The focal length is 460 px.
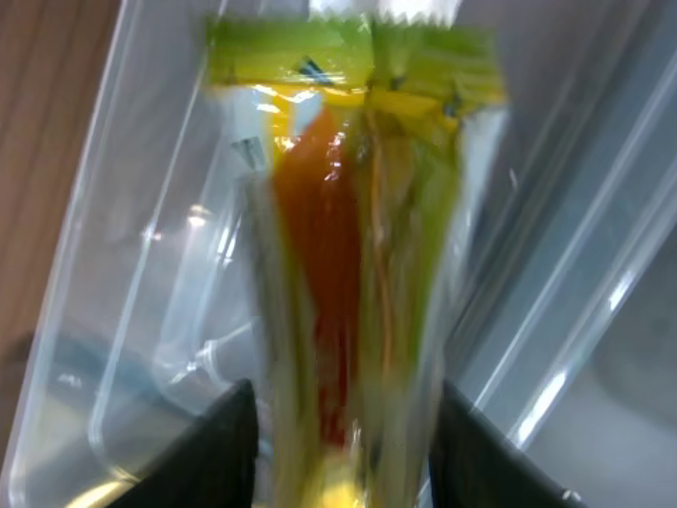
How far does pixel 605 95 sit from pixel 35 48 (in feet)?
0.902

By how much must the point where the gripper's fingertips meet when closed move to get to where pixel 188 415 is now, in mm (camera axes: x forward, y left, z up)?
(126, 72, -44)

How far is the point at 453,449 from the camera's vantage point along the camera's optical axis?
0.227 feet

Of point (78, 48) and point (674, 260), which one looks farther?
point (78, 48)

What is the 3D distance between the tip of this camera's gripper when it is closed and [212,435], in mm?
33

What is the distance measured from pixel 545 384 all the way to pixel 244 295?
0.150m

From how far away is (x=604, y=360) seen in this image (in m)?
0.202

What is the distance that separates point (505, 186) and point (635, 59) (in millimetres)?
67

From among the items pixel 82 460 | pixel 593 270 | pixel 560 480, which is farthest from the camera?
pixel 560 480

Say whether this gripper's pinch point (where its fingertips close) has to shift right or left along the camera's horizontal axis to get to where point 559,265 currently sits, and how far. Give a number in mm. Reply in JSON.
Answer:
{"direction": "right", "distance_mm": 97}

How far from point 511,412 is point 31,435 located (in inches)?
7.81

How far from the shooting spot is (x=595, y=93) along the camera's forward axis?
18.2 cm

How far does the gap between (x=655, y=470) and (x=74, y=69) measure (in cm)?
34.1

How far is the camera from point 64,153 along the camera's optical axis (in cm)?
24.5

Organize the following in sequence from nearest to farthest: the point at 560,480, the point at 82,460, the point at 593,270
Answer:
the point at 82,460 → the point at 593,270 → the point at 560,480

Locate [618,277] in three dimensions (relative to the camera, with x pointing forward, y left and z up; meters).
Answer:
(0.194, -0.119, -0.010)

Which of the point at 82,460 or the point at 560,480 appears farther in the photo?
the point at 560,480

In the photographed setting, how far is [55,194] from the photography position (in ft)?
0.825

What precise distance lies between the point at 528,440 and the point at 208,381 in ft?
0.533

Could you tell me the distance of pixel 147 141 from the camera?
232 millimetres

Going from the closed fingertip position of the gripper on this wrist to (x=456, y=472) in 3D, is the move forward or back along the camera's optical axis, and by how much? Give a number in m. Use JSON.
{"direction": "back", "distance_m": 0.026}

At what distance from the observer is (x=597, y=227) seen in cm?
19.2

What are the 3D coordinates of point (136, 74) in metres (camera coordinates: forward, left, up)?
(0.227, 0.101, 0.090)

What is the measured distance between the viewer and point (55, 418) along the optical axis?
6.53 inches

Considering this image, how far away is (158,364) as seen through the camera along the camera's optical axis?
0.236 m

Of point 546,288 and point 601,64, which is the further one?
point 546,288

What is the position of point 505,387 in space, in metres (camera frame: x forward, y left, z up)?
(0.215, -0.079, -0.063)
